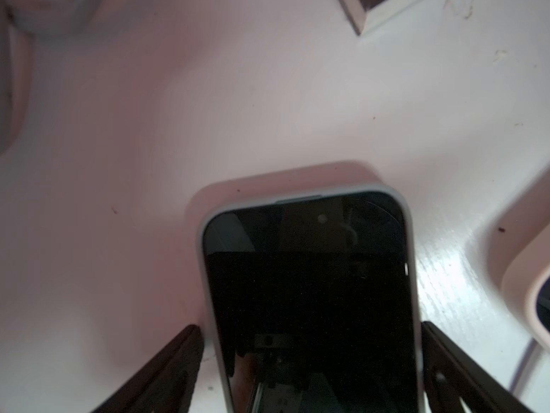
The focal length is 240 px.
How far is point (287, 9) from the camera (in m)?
0.081
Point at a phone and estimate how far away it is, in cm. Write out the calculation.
Position in the image: (308, 258)
Edge pixels: (210, 315), (416, 295)
Size in pixels = sqrt((416 - 210)**2 + (315 - 295)**2) = 207 px
Real size ~ 7.4 cm
Depth = focal length * real size / size in pixels = 240 * 7.4 / 207 = 8.6 cm
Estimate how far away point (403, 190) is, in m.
0.089
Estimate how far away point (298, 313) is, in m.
0.086
